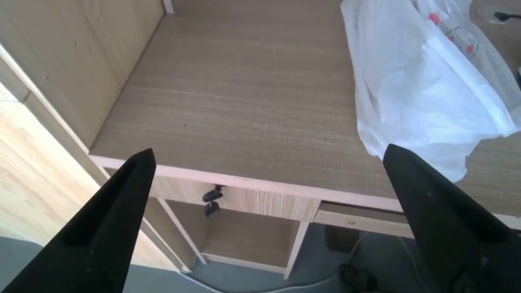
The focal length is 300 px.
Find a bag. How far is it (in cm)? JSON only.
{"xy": [431, 82], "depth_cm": 27.2}
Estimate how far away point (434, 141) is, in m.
0.279
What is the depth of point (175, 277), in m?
1.010
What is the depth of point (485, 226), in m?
0.080
